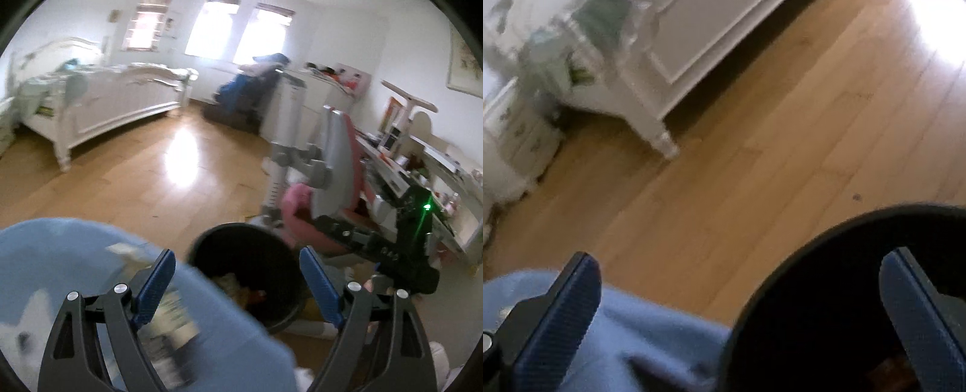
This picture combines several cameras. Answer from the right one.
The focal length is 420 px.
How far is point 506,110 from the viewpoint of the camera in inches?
97.09

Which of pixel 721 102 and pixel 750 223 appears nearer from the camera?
pixel 750 223

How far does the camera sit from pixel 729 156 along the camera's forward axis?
1.458m

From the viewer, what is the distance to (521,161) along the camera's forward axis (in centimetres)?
250.3

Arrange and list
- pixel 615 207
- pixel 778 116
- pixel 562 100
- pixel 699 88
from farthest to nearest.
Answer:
pixel 562 100
pixel 699 88
pixel 615 207
pixel 778 116

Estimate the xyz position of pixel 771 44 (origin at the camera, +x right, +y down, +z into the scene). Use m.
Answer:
(0.222, -0.720, 1.880)

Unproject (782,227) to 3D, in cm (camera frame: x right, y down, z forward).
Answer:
(15.0, 8.4, 108.8)

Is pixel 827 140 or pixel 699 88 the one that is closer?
pixel 827 140

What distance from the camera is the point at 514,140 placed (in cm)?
247.9

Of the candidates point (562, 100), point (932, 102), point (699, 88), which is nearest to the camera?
point (932, 102)

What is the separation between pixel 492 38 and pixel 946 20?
3.222 metres

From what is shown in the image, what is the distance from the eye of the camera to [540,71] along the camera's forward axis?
260.6 cm

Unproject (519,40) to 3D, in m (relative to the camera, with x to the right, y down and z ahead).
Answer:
(-1.701, -1.238, 2.949)

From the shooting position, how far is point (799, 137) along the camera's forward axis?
1293 millimetres

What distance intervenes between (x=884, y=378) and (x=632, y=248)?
1.121m

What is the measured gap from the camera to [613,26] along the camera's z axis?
1391mm

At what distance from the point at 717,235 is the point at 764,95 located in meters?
0.649

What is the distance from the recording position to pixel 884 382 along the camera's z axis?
445 millimetres

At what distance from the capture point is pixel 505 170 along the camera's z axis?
2448 mm

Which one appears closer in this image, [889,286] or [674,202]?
[889,286]

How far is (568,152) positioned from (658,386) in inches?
99.84

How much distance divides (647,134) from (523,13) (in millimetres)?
2252

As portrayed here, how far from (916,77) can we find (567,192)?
5.913 ft
